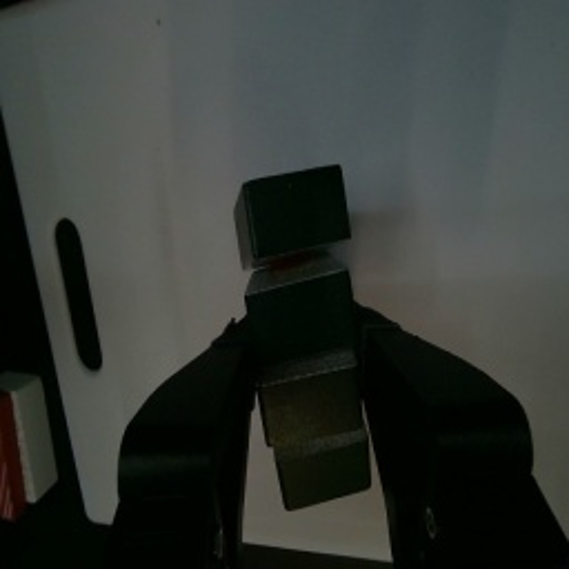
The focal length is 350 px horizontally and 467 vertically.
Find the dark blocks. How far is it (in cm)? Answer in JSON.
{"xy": [296, 223], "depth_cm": 11.2}
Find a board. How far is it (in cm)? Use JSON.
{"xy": [376, 90], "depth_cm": 16.8}
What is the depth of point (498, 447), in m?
0.070
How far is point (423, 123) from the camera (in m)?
0.166
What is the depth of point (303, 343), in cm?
11.1
